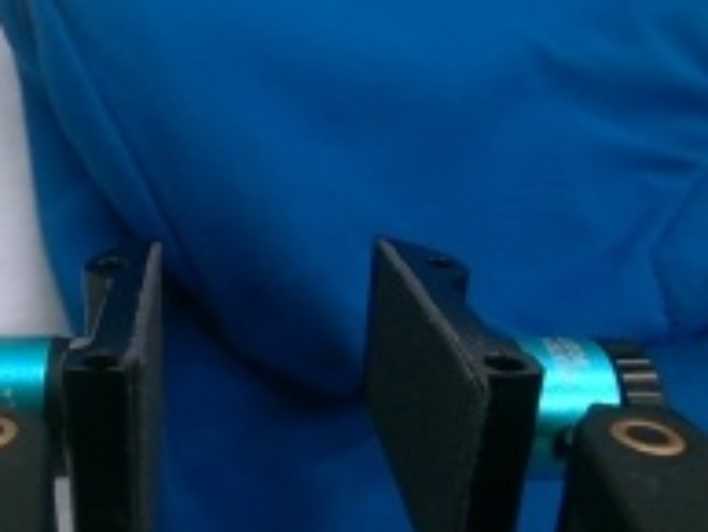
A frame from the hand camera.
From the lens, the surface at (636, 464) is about 7.5 cm away.
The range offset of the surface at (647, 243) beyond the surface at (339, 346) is 4.4 cm.
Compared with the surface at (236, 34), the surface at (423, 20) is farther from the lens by 3.3 cm.
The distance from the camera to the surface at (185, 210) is 11.5 cm.
